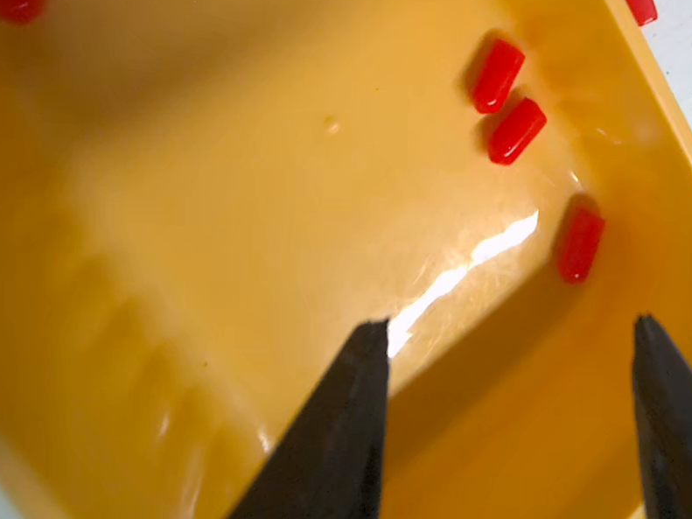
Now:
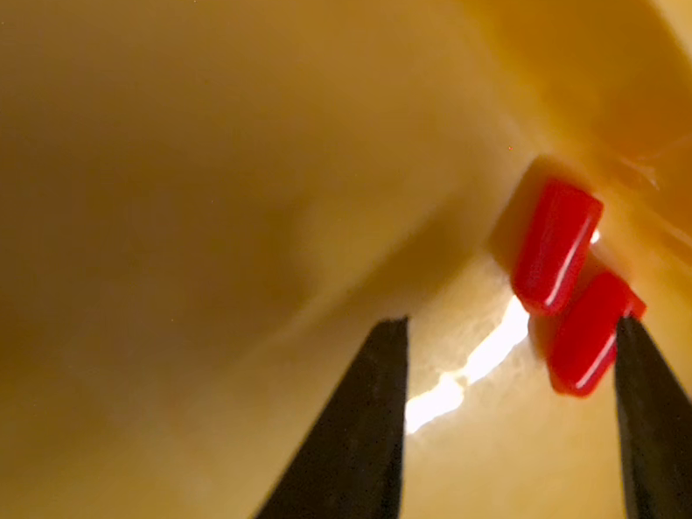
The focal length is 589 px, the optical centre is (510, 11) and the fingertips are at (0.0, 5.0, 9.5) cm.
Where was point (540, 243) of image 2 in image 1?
[490, 76]
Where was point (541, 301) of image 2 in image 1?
[487, 109]
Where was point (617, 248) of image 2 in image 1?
[534, 89]
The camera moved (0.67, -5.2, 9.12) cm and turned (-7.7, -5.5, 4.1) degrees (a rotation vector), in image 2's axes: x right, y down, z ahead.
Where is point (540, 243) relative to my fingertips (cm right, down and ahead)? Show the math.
Same point in image 1: (490, 76)
Lens distortion: small
Corrected for the turn = (490, 76) rotated by (7.7, 5.5, -4.1) degrees = (548, -4)
Shift in y = -4 − 243 = -247 px
Pixels from centre = -4 − 11 = -15 px
Depth = (focal length × move down − pixels from centre × move ahead) ÷ shift = (589 × (-5.2) − (-15) × 9.12) ÷ (-247) = (-3062.8 − (-136.8)) ÷ (-247) = -2926 ÷ (-247) = 11.8 cm
Right of the camera ≈ 0.6 cm
Down from the camera ≈ 4.4 cm
Offset = (right, down, depth) − fingertips = (0.6, 4.4, 11.8) − (0.0, 5.0, 9.5) = (0.6, -0.6, 2.3) cm
Between the fingers? no
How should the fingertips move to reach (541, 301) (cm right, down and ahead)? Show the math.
Same point in image 1: (487, 109)
Lens distortion: small
Corrected for the turn = (487, 109) rotated by (7.7, 5.5, -4.1) degrees = (548, 28)
Shift in y = 28 − 301 = -273 px
Pixels from centre = 28 − 11 = 17 px
Depth = (focal length × move down − pixels from centre × move ahead) ÷ shift = (589 × (-5.2) − 17 × 9.12) ÷ (-273) = (-3062.8 − 155.04) ÷ (-273) = -3217.84 ÷ (-273) = 11.8 cm
Right of the camera ≈ 0.6 cm
Down from the camera ≈ 5.4 cm
Offset = (right, down, depth) − fingertips = (0.6, 5.4, 11.8) − (0.0, 5.0, 9.5) = (0.6, 0.4, 2.3) cm
Between the fingers? no
